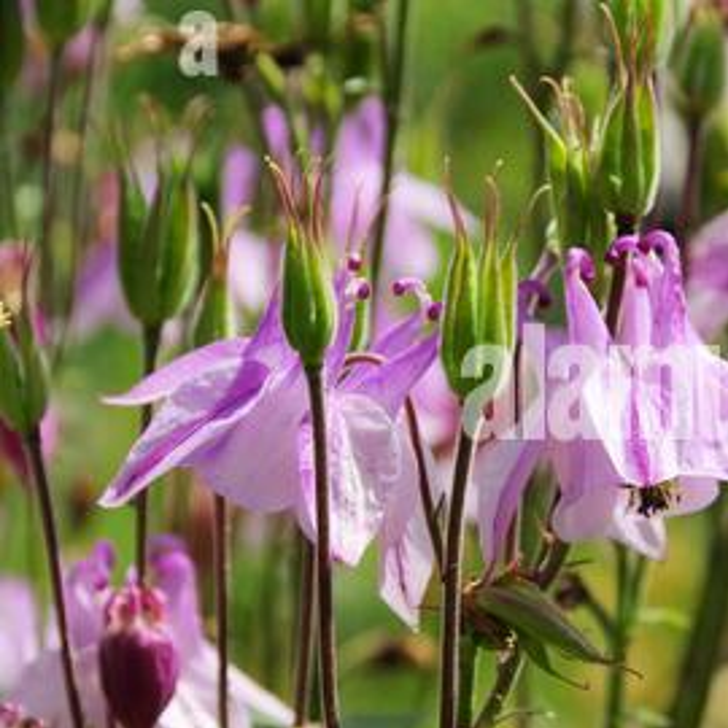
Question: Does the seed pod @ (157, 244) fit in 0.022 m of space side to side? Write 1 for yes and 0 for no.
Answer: 1

